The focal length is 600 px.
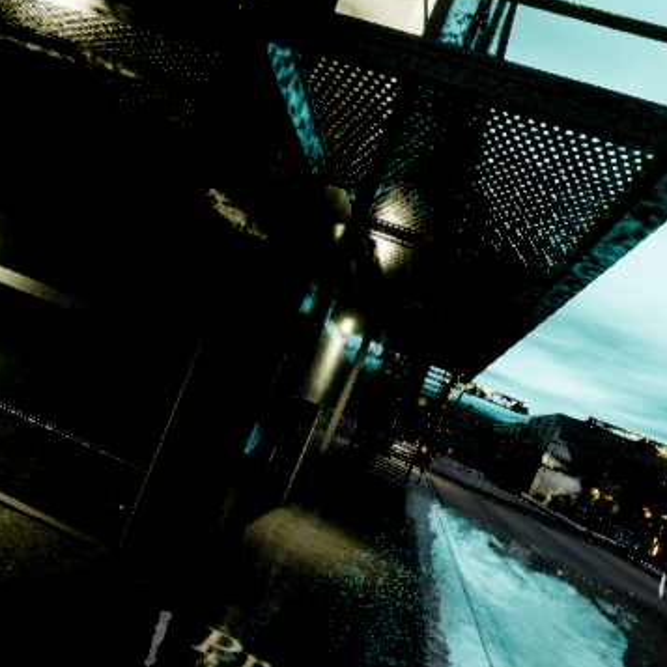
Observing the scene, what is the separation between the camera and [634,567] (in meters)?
39.7

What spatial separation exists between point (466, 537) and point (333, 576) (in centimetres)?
1394

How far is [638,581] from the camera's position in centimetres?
3052

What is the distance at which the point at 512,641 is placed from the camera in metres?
10.4

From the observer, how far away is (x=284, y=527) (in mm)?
11007

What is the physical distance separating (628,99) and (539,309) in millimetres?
4089

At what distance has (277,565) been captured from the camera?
8.56 metres

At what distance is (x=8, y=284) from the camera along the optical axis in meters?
7.85

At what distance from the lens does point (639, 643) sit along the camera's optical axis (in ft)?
48.6

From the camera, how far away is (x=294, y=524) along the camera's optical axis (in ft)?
38.1

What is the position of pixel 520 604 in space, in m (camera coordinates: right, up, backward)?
(4.46, -6.59, -13.81)

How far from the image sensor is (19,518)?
689cm

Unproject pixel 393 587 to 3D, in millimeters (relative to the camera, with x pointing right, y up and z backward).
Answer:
(1013, -4427, -9851)

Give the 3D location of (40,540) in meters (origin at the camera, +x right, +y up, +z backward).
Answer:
(-3.37, -2.42, -6.50)

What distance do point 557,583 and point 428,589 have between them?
10847 millimetres
